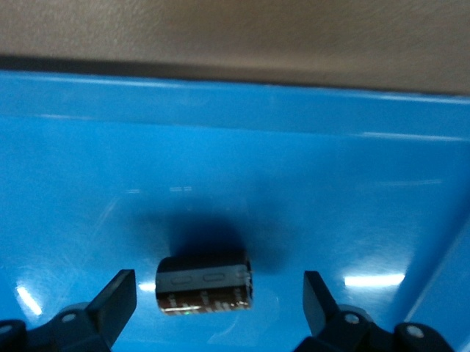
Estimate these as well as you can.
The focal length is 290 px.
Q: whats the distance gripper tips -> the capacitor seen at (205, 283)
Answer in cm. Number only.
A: 2.6
